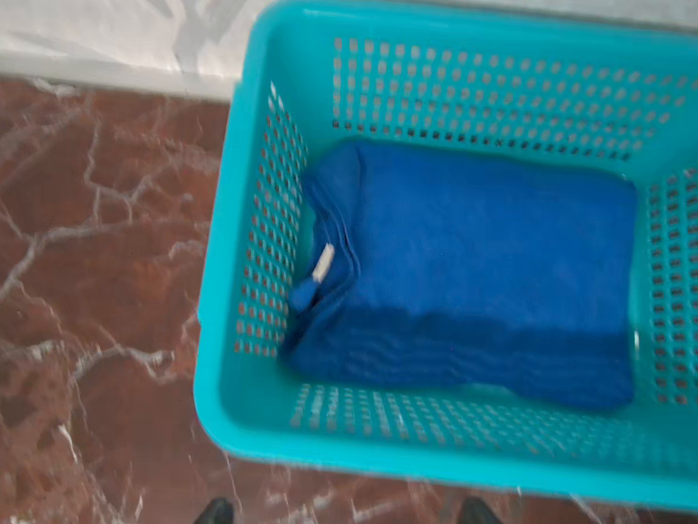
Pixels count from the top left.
Q: Imagine arms parked at each side of the frame. Which arm, left or right, would need to stretch less to reach the teal basket at column 521, row 476?
A: Right.
Q: Scanning this image left to right, as in English, would you reach the teal basket at column 521, row 476 before or after the centre?
A: After.
